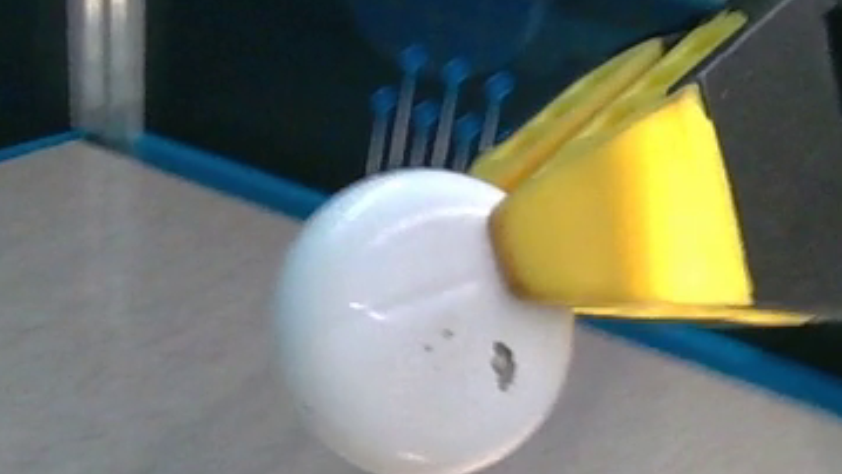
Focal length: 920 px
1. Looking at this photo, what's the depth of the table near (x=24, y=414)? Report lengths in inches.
17.8 in.
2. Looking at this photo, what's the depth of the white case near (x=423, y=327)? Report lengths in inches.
5.3 in.
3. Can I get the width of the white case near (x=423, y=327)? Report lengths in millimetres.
36 mm.
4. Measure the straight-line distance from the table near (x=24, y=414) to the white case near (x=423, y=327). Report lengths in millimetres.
398 mm.
